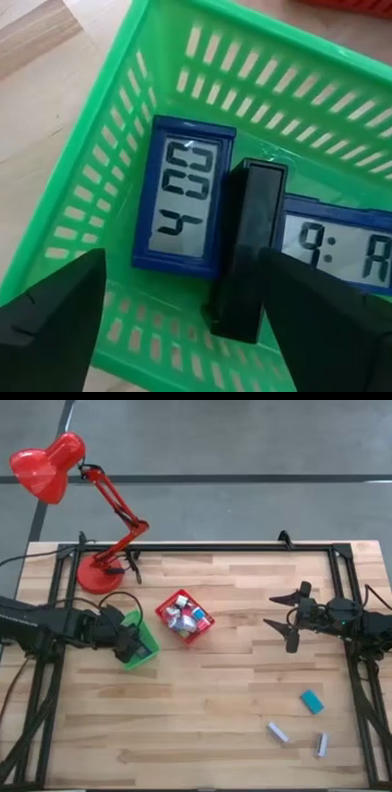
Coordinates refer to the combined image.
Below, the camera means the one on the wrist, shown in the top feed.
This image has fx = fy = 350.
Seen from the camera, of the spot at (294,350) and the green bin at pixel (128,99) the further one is the green bin at pixel (128,99).
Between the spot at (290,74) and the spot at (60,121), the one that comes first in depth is the spot at (290,74).
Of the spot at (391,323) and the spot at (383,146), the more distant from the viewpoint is the spot at (383,146).
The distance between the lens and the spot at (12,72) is 15 centimetres.
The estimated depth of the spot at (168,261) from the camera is 13 centimetres.
